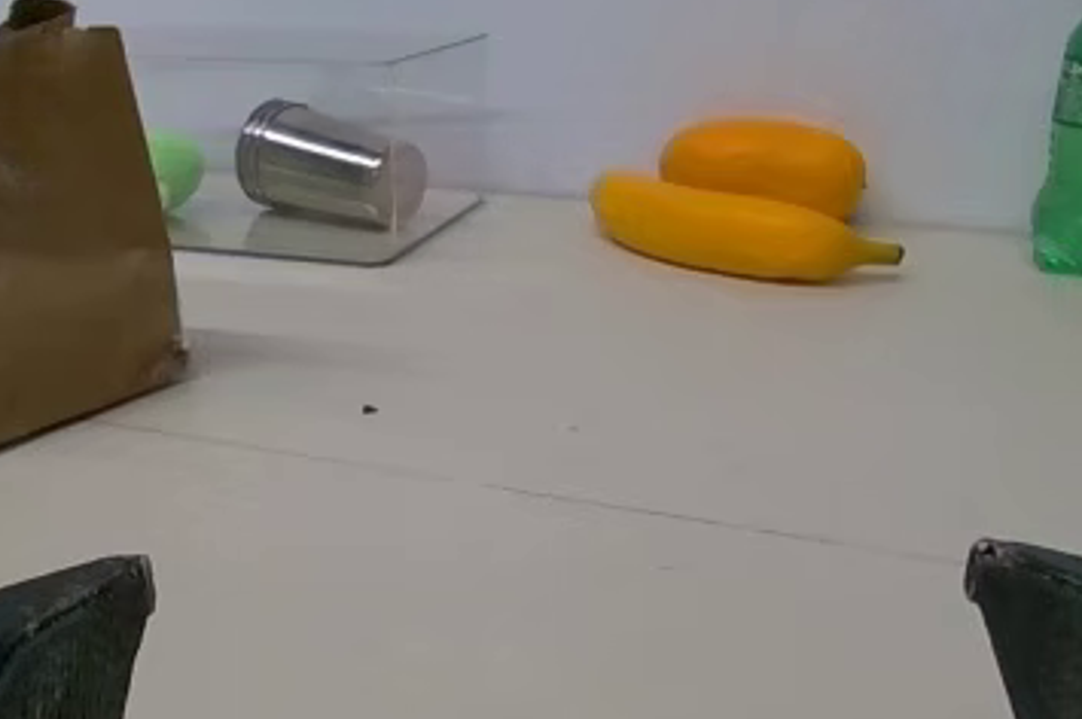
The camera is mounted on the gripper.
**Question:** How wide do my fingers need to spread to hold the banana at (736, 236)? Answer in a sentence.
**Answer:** In reality, the banana at (736, 236) is 1.5 inches wide.

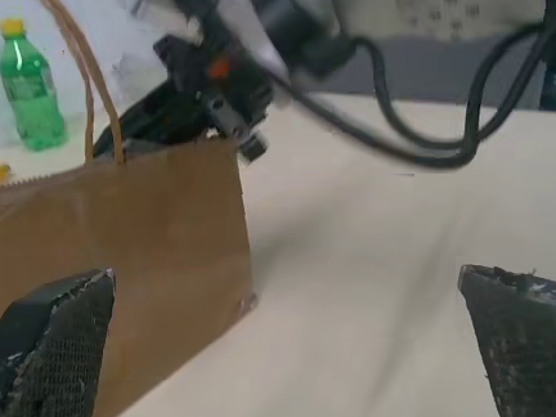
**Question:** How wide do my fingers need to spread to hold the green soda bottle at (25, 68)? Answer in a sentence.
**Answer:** In reality, the green soda bottle at (25, 68) is 2.2 inches wide.

